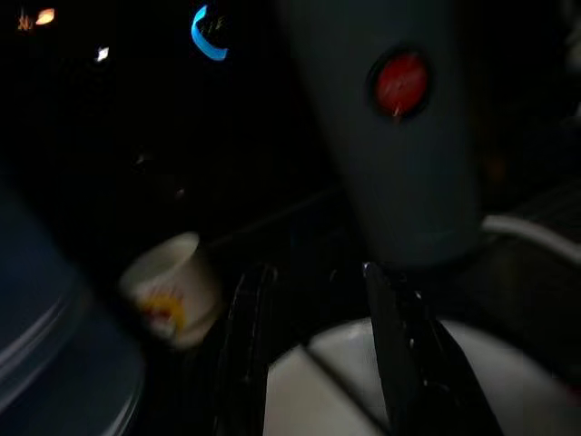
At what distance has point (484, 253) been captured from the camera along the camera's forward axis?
359 mm

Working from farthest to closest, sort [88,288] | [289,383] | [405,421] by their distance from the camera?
[88,288]
[289,383]
[405,421]

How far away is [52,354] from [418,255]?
29.7 centimetres

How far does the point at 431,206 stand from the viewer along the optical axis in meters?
0.302

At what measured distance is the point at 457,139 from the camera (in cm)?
28.6

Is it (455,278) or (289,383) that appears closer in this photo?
(289,383)

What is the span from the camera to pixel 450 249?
32.4 centimetres

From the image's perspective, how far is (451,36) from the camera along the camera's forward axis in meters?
0.257

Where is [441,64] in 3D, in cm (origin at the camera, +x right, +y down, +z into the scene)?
(10.2, -10.6, 25.6)

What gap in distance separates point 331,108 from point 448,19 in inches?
3.85

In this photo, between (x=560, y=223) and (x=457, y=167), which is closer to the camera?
(x=457, y=167)

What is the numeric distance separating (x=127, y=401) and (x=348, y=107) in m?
0.294

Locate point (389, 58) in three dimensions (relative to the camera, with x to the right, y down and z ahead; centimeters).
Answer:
(6.4, -10.5, 24.7)

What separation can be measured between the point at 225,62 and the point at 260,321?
33.7cm

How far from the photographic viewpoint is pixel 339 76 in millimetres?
259

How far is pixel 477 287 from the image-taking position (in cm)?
33.3

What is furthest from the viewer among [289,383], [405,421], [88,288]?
[88,288]

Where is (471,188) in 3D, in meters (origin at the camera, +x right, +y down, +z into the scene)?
(0.151, -0.023, 0.315)

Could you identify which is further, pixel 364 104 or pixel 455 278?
pixel 455 278

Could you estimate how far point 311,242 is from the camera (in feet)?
1.439

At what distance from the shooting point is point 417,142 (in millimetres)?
274

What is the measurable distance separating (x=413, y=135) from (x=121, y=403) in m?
0.316

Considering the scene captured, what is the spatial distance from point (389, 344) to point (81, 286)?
0.989 feet
